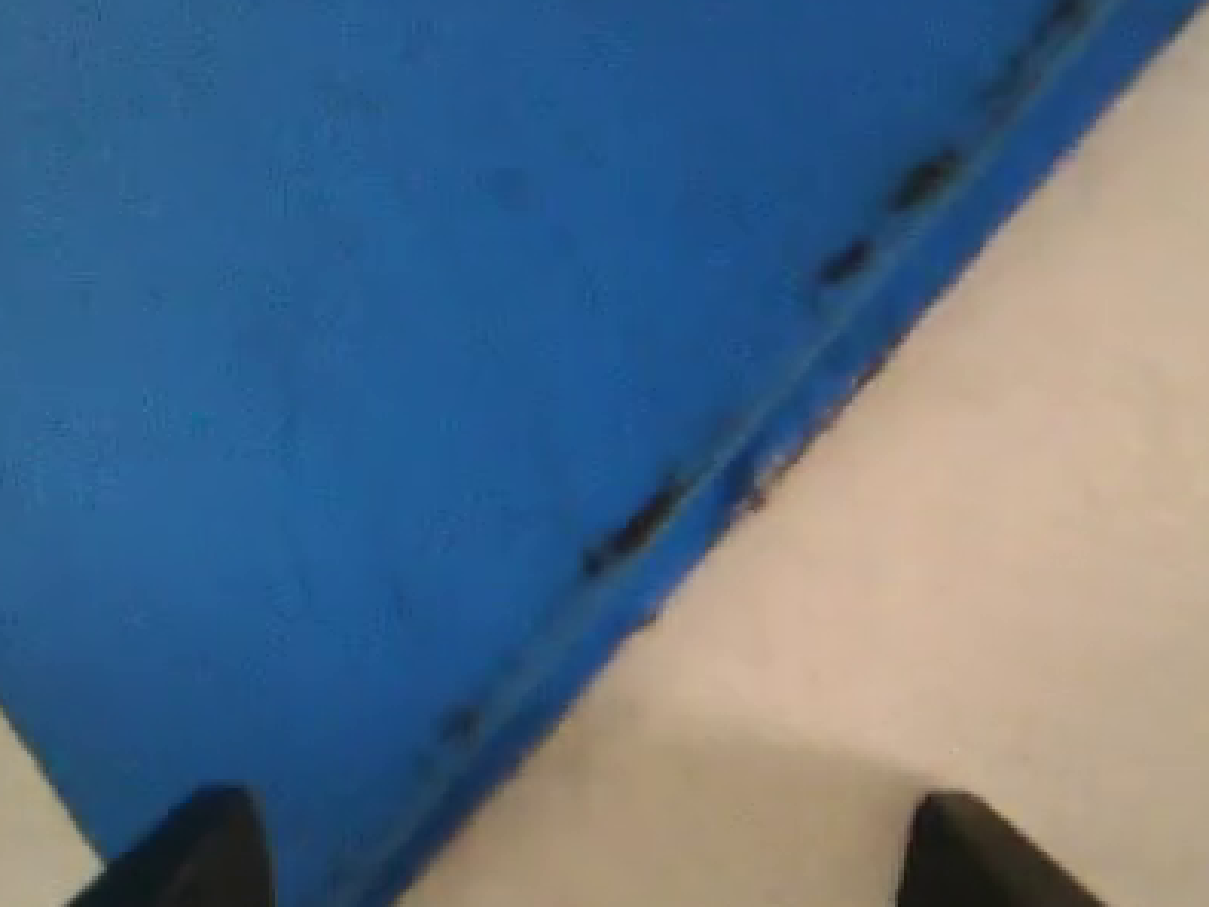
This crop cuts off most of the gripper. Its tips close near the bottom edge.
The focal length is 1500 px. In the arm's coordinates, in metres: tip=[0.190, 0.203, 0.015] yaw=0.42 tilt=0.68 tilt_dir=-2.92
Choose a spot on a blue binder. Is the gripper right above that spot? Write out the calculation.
Blue binder: at (334, 282)
Where the gripper would land: (750, 802)
Error right in the picture ≈ -0.038 m
Error up in the picture ≈ 0.045 m
Picture right, in the arm's axes = (cos(yaw), sin(yaw)) = (cos(0.42), sin(0.42)) = (0.913, 0.408)
Picture up, in the arm's axes = (-sin(yaw), cos(yaw)) = (-0.408, 0.913)
Move = error right · picture right + error up · picture up = -0.038 · (0.913, 0.408) + 0.045 · (-0.408, 0.913) = (-0.053, 0.026) m
Target = tip + move = (0.190, 0.203) + (-0.053, 0.026) = (0.137, 0.229) m
Distance to move = √((-0.053)² + 0.026²) = 0.059 m
Lined up (within 0.02 m)? 0.059 ≥ 0.02, so no
